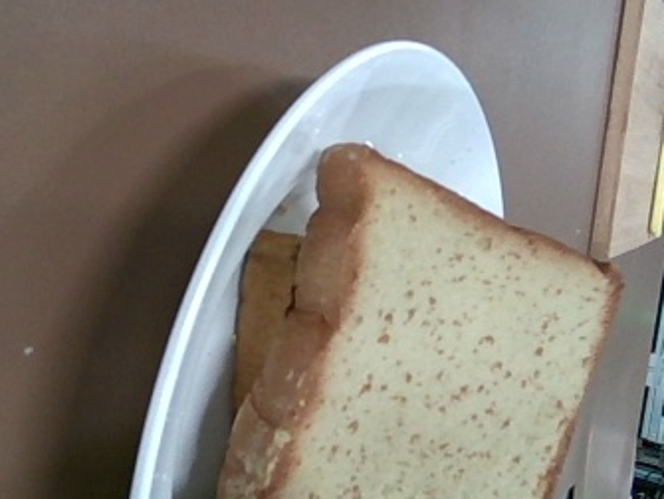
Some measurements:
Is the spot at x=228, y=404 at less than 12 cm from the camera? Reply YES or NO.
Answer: NO
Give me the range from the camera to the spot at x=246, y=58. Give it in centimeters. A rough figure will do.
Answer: It's roughly 20 cm from the lens.
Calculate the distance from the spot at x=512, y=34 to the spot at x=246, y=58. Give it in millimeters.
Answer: I get 238 mm.
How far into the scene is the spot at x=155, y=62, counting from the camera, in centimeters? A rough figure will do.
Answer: It's roughly 17 cm from the lens.
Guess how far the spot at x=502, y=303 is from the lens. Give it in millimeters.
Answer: Somewhere near 214 mm.
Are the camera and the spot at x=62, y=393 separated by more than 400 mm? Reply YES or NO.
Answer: NO
